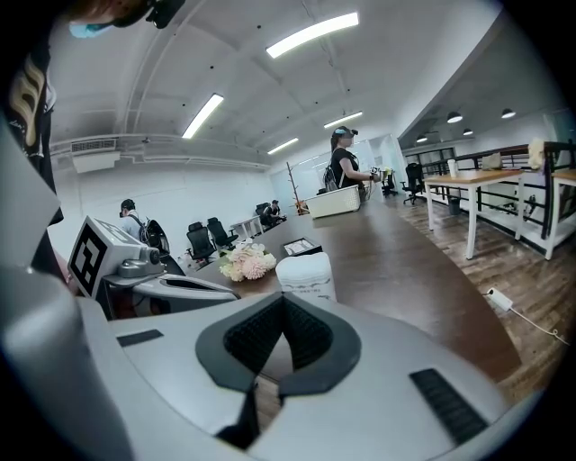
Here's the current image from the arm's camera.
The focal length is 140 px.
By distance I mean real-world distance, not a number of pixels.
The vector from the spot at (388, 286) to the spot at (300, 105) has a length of 5.0m.
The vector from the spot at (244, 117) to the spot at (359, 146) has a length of 3.9m.
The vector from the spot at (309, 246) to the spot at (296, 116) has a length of 5.2m.
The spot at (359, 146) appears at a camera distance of 4.1m.
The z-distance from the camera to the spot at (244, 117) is 3.3m.
